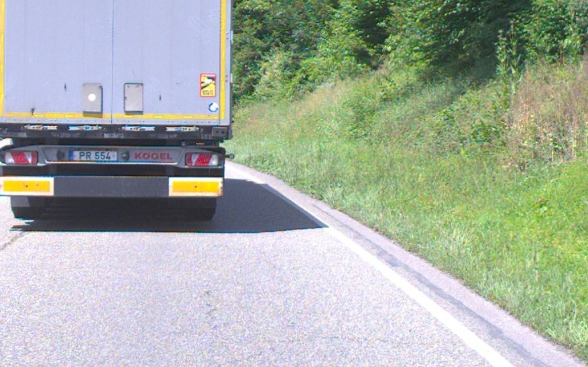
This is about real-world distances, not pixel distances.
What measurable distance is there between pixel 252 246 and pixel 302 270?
2.62m

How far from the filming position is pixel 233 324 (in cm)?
1497

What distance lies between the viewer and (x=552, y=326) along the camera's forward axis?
1488 cm

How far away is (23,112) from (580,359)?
1115cm

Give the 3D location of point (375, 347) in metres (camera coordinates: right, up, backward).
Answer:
(0.49, -0.98, -13.89)

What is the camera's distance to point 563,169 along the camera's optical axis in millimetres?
27834

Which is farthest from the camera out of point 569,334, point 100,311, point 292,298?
point 292,298

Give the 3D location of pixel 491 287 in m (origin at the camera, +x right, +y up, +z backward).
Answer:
(1.53, -0.80, -17.93)

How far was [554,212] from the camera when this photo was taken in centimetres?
2457

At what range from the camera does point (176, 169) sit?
25.5 metres

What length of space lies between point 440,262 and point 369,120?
3099cm

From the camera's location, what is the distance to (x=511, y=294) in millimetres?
16829

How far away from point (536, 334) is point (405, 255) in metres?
6.60

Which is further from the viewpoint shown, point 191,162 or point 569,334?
point 191,162

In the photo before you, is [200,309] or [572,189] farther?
[572,189]

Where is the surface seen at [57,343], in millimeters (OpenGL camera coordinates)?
(-1421, -955, -13775)

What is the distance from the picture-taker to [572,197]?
2506 centimetres

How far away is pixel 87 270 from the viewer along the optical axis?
62.5 feet

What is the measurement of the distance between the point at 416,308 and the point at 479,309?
51cm

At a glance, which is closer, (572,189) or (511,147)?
(572,189)

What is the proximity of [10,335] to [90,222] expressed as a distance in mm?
12179

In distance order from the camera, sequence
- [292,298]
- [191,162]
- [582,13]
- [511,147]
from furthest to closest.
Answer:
1. [582,13]
2. [511,147]
3. [191,162]
4. [292,298]

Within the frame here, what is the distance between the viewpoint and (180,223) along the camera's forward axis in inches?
1030
